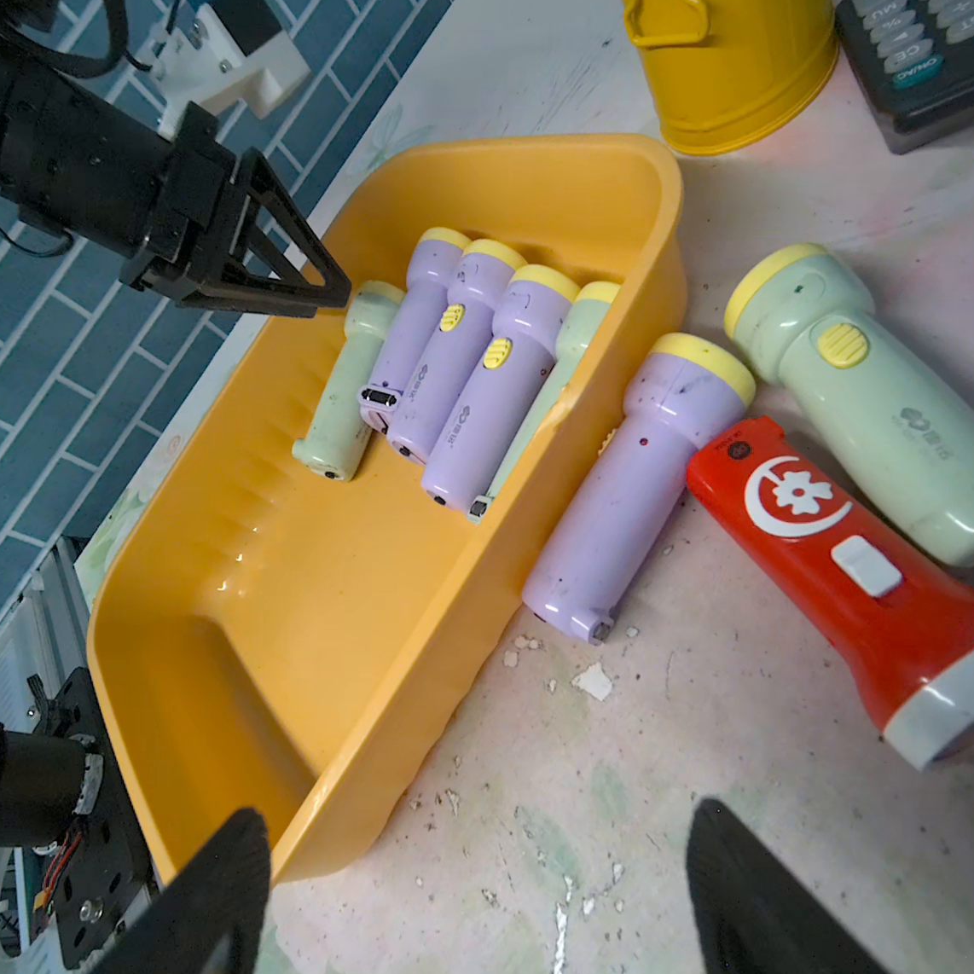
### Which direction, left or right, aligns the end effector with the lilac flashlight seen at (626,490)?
Right

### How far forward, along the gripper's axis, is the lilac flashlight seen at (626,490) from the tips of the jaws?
0.144m

